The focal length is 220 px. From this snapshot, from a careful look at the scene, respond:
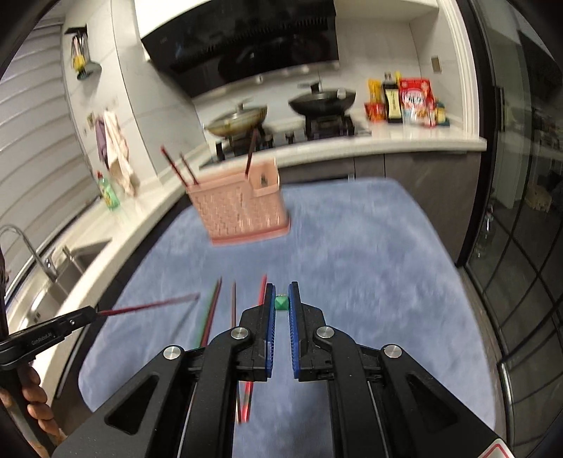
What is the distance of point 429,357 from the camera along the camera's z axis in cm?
19.2

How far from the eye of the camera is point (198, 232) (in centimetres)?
55.1

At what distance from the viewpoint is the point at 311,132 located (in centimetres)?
91.5

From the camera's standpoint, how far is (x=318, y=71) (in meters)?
0.97

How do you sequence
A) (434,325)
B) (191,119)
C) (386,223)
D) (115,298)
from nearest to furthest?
(434,325) < (386,223) < (115,298) < (191,119)

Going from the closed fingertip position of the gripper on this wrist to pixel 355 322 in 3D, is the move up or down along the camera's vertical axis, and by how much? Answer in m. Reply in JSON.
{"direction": "down", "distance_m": 0.078}

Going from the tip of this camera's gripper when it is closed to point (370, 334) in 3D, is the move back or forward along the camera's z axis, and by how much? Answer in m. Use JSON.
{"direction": "forward", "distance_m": 0.115}

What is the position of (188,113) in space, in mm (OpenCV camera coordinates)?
(-571, -744, 1072)

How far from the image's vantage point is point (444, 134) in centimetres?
65.2

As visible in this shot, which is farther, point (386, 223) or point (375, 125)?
point (375, 125)

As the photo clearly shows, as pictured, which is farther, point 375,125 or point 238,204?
point 375,125

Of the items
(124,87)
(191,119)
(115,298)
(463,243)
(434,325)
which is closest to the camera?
(434,325)

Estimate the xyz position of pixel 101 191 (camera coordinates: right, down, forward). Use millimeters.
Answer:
(-949, -237, 826)

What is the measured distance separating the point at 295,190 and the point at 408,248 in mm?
363

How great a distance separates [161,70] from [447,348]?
145.2 cm

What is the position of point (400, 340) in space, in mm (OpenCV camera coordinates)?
(149, 131, 224)

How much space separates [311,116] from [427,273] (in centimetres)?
83.1

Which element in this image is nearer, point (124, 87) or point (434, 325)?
point (434, 325)

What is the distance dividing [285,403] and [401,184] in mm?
837

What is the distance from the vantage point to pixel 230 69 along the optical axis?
2.959ft

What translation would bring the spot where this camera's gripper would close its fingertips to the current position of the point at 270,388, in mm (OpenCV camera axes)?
(-17, 147, 88)

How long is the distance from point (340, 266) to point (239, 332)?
0.987 ft

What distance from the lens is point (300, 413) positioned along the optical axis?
18.5 centimetres

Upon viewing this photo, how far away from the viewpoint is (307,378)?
0.06 meters

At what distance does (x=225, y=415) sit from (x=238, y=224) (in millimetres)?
423

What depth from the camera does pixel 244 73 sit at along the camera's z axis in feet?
3.07

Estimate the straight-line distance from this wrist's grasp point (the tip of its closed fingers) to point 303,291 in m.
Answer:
0.21
